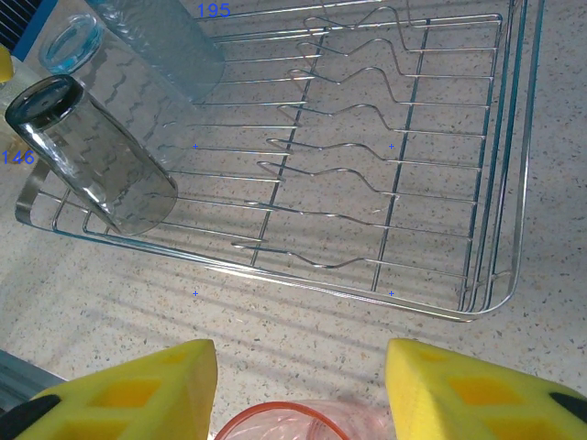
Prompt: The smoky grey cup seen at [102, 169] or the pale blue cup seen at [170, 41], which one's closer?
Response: the smoky grey cup

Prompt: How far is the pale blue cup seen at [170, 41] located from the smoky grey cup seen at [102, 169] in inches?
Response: 6.4 inches

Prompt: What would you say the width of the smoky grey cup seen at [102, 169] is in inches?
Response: 2.6 inches

